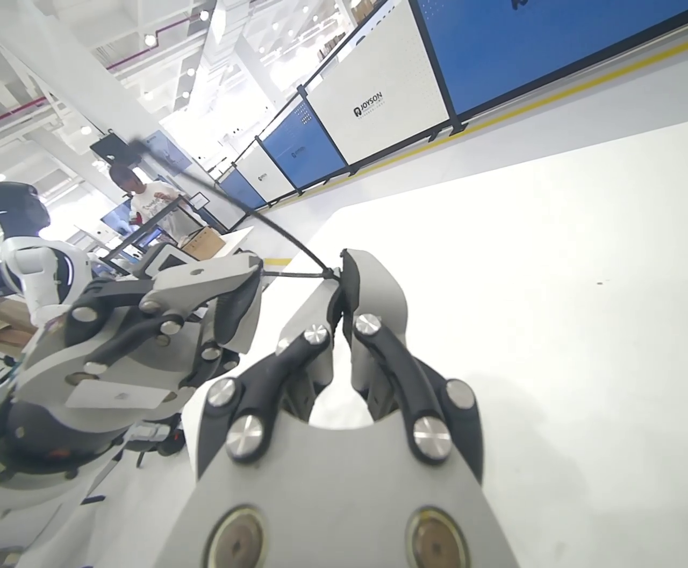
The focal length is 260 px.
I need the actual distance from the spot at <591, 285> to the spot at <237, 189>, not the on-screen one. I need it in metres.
Estimated: 5.26 m.
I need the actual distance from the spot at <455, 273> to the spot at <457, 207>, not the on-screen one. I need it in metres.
Estimated: 0.14 m.
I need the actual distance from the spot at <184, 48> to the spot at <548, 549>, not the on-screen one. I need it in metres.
Estimated: 7.07 m.
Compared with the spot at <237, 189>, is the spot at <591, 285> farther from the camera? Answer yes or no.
no
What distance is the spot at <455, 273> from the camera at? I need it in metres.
Roughly 0.30 m from the viewpoint.
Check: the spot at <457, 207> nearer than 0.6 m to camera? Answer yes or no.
yes
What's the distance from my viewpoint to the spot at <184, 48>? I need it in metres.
About 4.57 m from the camera.
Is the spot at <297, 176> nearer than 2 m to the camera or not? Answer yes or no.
no
